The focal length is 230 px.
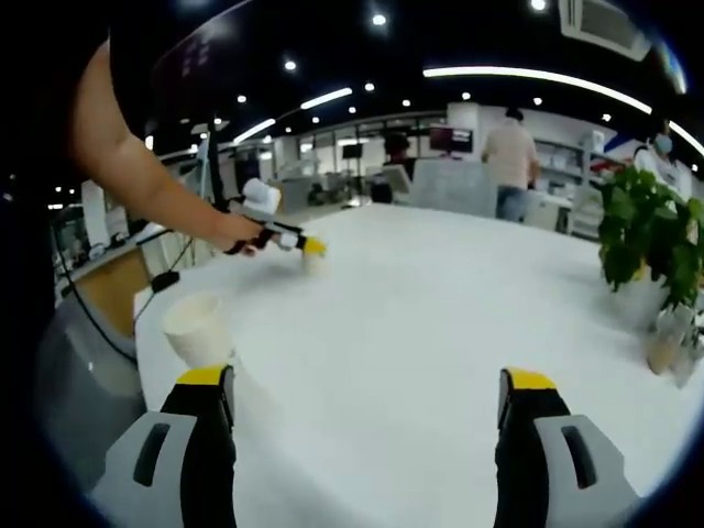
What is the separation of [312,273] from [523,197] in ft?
7.456

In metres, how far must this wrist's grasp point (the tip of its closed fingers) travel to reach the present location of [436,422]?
0.125

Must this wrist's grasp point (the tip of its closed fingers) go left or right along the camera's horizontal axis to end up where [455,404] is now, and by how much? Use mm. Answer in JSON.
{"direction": "right", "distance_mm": 85}

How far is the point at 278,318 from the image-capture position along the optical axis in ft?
1.158

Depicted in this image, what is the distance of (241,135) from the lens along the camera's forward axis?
4863mm

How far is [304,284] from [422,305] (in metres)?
0.233

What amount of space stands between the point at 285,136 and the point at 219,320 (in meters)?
6.580

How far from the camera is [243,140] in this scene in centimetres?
493.6

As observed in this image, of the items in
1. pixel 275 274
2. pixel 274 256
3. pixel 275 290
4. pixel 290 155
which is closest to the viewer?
pixel 275 290

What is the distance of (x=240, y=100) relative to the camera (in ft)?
10.202

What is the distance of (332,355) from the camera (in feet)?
0.911

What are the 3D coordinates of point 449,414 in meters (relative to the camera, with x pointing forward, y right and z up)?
(0.188, 0.086, -0.147)

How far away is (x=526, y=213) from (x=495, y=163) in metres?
0.716

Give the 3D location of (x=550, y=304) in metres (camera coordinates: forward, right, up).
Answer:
(0.329, 0.351, -0.069)

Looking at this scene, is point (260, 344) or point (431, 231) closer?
point (260, 344)

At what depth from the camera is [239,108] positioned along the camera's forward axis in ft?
12.179

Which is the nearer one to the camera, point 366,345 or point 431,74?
point 366,345

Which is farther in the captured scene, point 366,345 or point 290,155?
point 290,155

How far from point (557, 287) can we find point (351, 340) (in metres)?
0.447

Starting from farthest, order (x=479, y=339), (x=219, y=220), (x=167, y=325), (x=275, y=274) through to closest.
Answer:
1. (x=275, y=274)
2. (x=219, y=220)
3. (x=479, y=339)
4. (x=167, y=325)

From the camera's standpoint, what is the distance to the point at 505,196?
1904 millimetres

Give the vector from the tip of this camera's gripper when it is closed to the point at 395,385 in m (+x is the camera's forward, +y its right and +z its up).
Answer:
(0.104, 0.024, -0.074)

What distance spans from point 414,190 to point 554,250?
2.516ft

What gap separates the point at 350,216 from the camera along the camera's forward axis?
100.9 centimetres

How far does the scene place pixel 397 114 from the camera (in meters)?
5.040

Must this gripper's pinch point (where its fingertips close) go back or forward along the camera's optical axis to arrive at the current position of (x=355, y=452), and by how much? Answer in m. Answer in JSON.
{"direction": "forward", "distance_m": 0.031}

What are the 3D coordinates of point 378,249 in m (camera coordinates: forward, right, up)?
(0.616, 0.043, 0.049)
